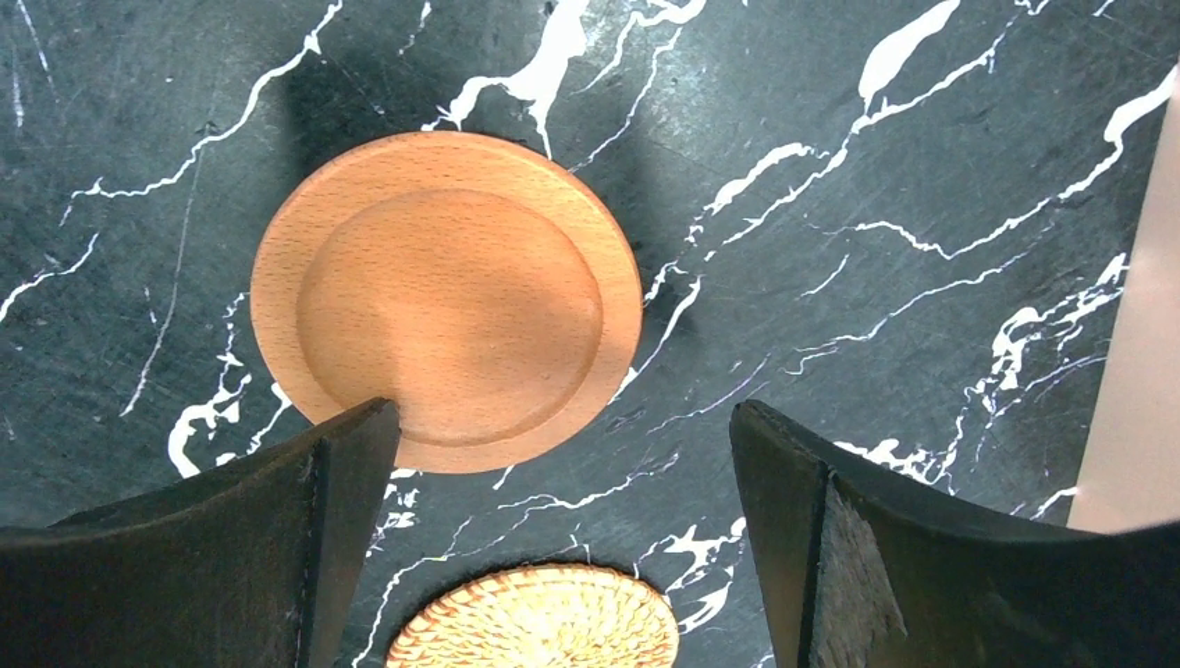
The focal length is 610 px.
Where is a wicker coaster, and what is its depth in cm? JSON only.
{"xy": [554, 615], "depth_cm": 20.7}
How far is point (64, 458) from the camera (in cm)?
15.0
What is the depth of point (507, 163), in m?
0.120
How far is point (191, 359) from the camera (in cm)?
14.3
